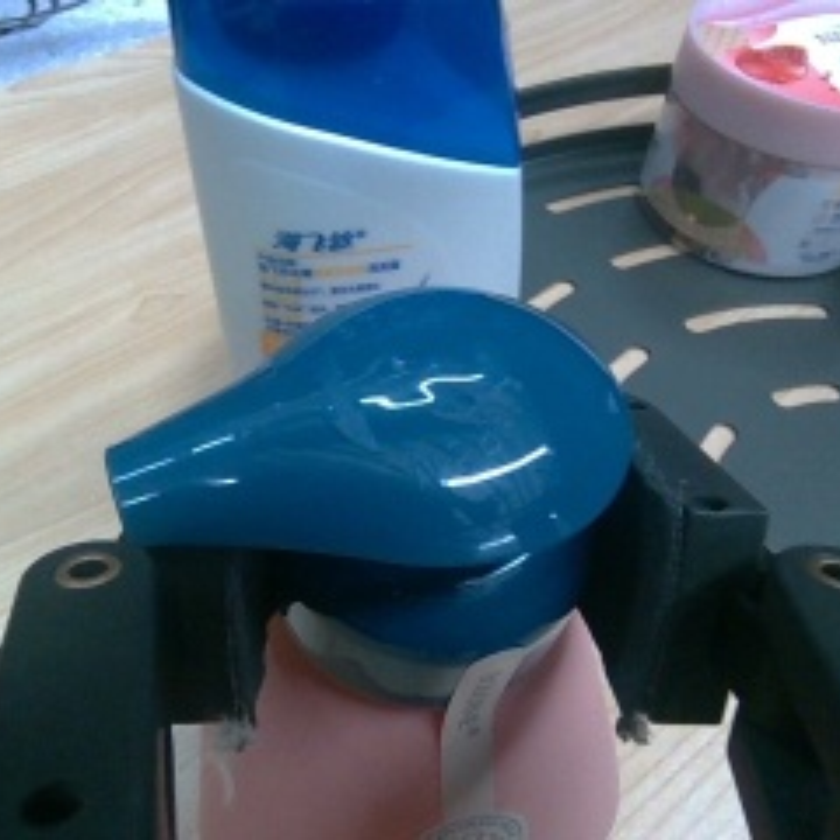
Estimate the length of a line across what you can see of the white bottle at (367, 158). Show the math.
Physical size ≈ 5.1 cm
Edge pixels: (197, 185), (515, 136)
Size in pixels = √((515 - 197)² + (185 - 136)²) = 322 px
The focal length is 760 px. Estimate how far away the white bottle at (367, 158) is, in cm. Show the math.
Distance from the camera = focal length × physical size / size in pixels = 760 × 5.1 / 322 = 12.0 cm
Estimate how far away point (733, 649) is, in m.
0.074
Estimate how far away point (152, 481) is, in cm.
7.6
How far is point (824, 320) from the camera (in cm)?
28.2
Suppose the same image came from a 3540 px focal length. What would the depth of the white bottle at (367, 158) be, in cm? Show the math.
Distance from the camera = focal length × physical size / size in pixels = 3540 × 5.1 / 322 = 56.1 cm
